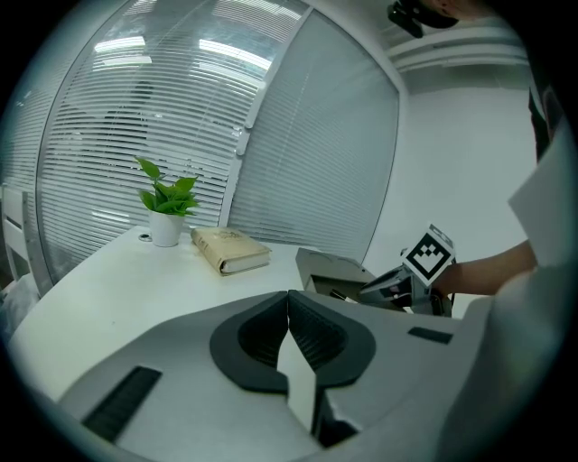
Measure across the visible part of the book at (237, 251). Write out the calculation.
Physical span ≈ 18.3 cm
Edges: (200, 251), (270, 251)
Span in the image = 270 - 200 = 70 px
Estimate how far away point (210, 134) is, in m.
0.375
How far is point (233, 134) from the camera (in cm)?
40.6
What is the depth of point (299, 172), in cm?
57.5
